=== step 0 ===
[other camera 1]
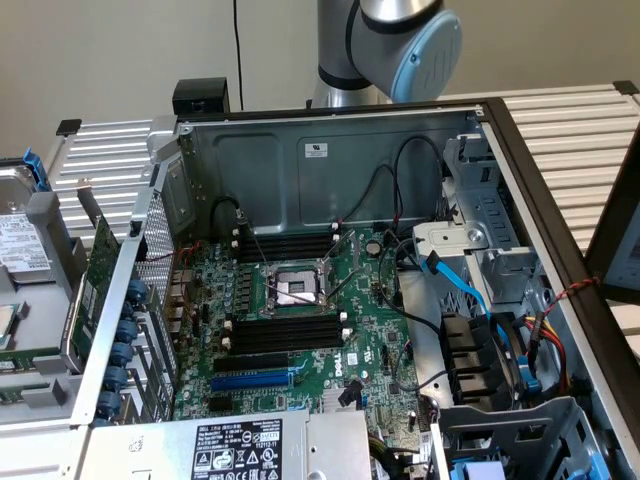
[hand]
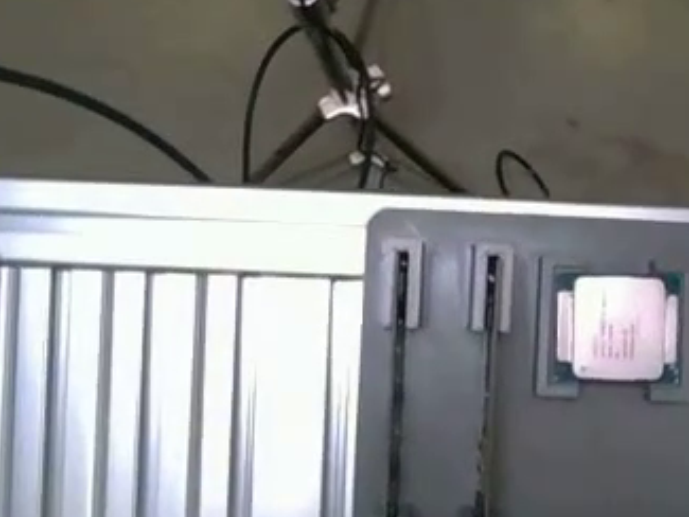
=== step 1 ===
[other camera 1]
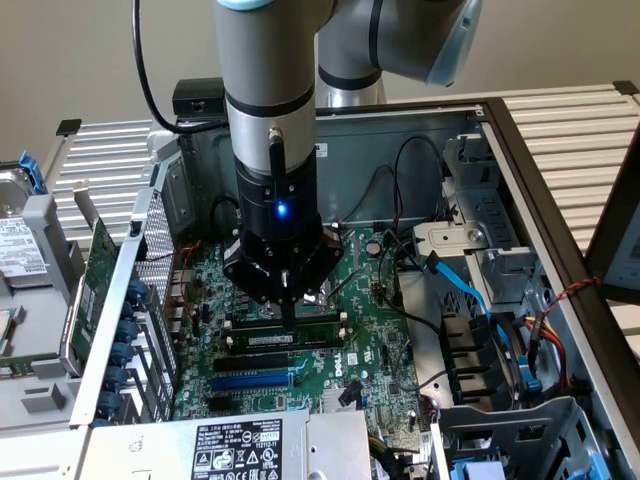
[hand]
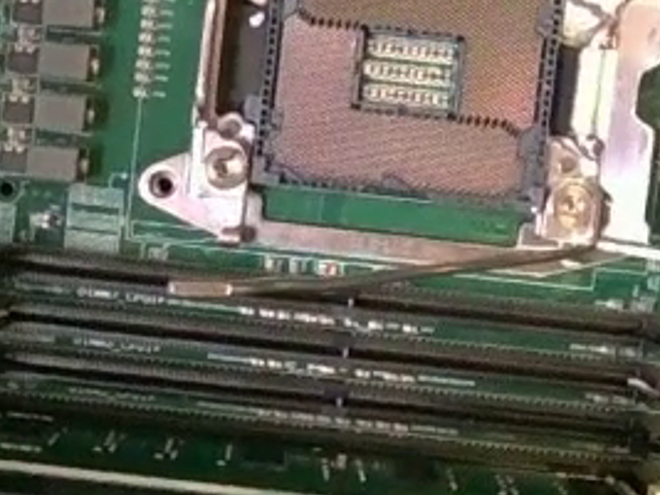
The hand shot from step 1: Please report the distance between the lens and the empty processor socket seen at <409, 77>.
Depth: 0.198 m.
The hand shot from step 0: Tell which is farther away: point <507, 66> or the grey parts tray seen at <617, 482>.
The farther one is point <507, 66>.
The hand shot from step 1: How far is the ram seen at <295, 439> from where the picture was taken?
Somewhere near 0.201 m.
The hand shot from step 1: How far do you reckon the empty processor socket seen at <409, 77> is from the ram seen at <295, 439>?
They're about 0.077 m apart.
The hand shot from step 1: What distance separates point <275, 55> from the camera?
Approximately 0.194 m.
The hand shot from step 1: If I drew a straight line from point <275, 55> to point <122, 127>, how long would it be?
It comes to 0.035 m.
